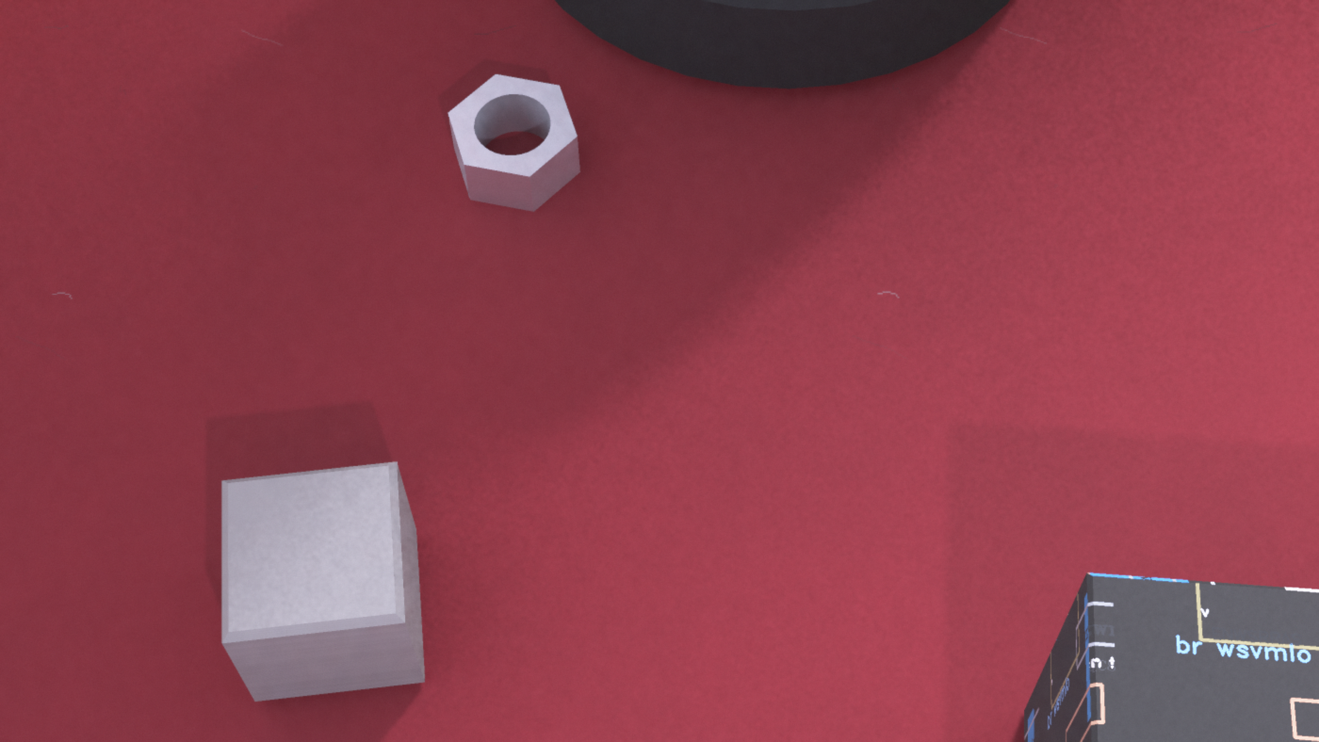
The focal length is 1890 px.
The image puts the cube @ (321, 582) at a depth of 34.2 cm.
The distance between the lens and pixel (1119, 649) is 29.8 cm.
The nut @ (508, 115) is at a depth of 42.8 cm.
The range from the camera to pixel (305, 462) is 39.1 cm.
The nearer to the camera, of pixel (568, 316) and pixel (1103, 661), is pixel (1103, 661).
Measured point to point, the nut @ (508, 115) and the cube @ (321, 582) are 13.2 cm apart.
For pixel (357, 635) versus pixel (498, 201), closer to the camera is pixel (357, 635).
